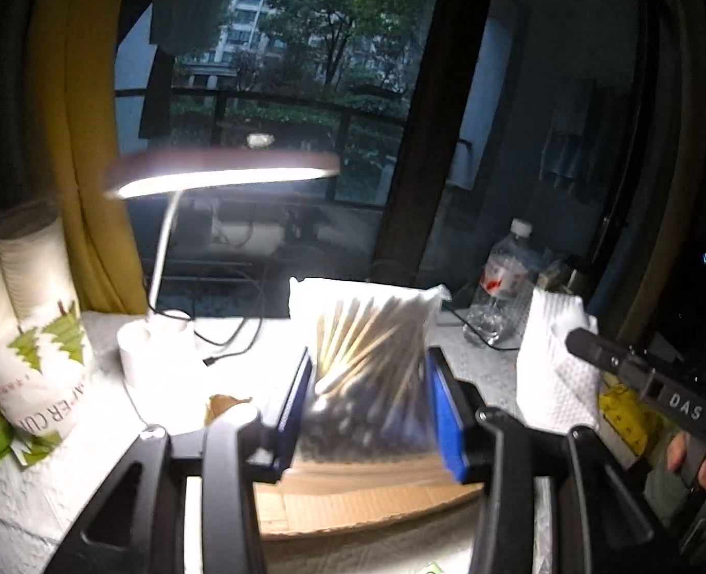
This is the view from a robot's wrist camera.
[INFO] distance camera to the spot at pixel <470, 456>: 6.8 centimeters
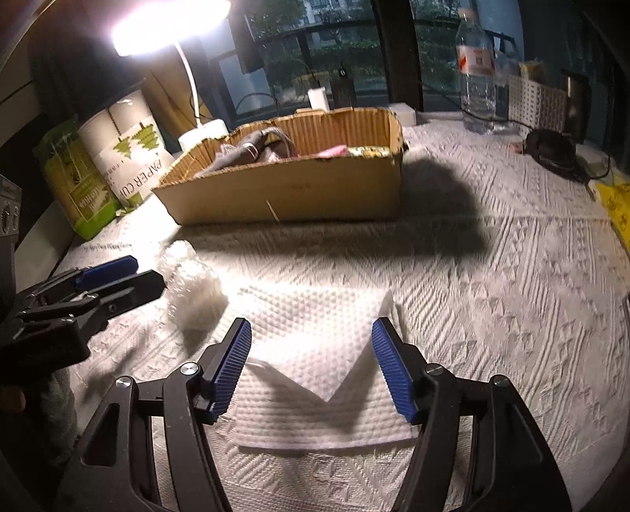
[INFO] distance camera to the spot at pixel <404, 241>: 18.0 centimeters
